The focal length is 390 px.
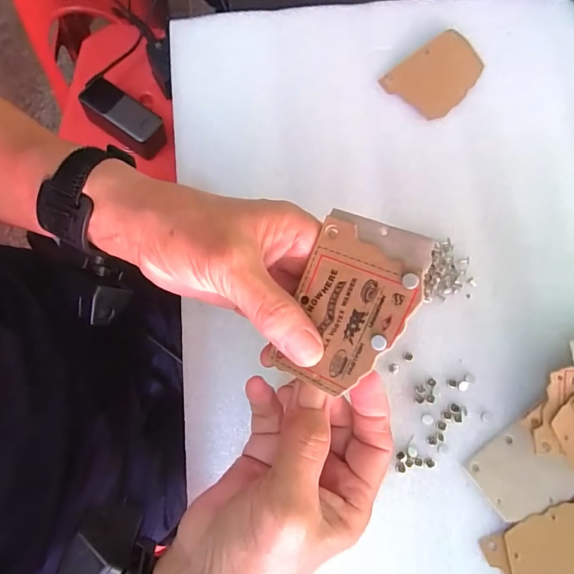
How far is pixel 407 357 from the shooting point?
277 mm

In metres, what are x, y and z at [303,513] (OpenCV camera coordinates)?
(0.006, 0.099, 0.163)

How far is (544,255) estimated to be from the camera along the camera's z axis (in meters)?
0.320

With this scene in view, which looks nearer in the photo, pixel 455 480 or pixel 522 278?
pixel 455 480

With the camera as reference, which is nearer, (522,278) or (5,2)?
(522,278)

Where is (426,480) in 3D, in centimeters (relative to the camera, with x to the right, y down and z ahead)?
(8.9, 12.9, 25.7)

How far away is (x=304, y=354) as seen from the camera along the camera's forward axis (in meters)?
0.186

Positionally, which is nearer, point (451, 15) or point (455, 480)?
point (455, 480)

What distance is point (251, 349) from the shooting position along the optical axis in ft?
0.885

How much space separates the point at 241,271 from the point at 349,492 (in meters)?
0.123

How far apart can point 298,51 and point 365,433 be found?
11.89 inches

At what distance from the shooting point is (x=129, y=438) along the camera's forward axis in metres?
0.339

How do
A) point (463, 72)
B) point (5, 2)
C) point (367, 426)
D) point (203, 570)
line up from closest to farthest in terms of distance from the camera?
point (203, 570) < point (367, 426) < point (463, 72) < point (5, 2)

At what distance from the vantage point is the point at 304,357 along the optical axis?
186 millimetres

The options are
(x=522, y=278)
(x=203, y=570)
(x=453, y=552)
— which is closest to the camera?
(x=203, y=570)

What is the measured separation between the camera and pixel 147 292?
14.68 inches

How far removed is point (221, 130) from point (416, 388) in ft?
0.839

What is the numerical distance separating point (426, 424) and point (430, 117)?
240 mm

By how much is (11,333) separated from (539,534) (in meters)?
0.363

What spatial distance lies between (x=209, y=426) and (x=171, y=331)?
0.160m

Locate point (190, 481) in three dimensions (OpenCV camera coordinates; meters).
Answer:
(-0.065, 0.130, 0.242)

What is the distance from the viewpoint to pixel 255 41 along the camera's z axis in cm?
34.0

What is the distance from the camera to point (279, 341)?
186 mm
